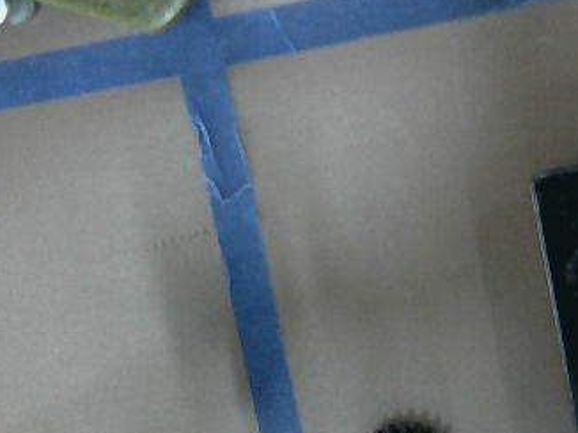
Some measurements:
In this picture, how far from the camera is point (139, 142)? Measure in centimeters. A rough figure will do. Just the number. 18
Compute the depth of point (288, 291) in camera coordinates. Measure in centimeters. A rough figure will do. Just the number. 19
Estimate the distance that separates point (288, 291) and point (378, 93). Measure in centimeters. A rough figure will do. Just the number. 5
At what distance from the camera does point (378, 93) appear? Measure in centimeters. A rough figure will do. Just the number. 17
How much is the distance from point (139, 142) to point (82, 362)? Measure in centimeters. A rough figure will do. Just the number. 5
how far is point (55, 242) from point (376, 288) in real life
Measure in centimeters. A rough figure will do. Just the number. 7
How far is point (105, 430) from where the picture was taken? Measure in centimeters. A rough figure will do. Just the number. 20
